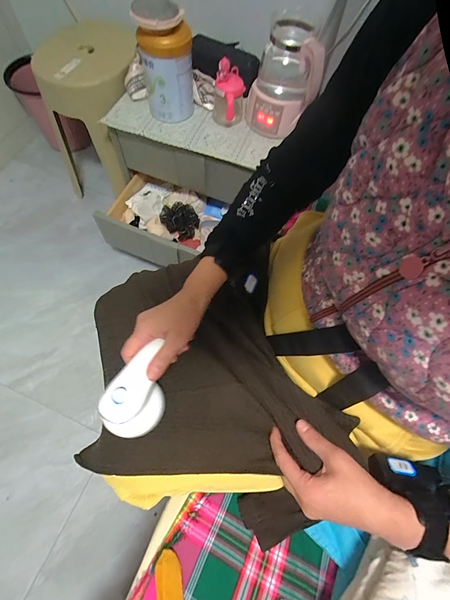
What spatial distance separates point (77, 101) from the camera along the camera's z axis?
0.919 m

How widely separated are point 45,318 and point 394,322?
1199mm

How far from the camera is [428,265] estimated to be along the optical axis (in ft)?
0.706

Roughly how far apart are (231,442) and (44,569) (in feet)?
2.763

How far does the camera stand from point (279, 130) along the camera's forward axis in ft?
2.624

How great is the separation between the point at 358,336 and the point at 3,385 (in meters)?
1.148

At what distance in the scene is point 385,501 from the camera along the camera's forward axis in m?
0.298

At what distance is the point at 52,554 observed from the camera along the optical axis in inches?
32.26

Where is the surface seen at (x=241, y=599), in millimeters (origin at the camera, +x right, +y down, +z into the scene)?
(22, 400, 405)

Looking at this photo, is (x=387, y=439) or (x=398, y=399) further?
(x=387, y=439)

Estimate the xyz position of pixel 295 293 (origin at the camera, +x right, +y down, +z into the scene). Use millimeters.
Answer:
(95, -9, 411)

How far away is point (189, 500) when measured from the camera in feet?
1.511

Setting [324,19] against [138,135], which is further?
[138,135]

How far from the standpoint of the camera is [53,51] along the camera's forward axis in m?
0.861

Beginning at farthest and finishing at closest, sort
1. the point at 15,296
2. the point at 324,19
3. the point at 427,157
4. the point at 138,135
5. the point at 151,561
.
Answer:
the point at 15,296
the point at 138,135
the point at 324,19
the point at 151,561
the point at 427,157

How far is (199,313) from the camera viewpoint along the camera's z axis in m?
0.384

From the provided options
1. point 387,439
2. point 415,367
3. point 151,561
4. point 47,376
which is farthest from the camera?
point 47,376

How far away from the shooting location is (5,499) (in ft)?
2.872

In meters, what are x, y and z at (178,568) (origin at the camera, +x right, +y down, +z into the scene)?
(-0.063, 0.369, 0.417)

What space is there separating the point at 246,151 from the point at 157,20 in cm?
32.2

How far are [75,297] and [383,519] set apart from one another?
1136mm

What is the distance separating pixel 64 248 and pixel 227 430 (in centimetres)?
113.2

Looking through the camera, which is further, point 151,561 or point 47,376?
point 47,376
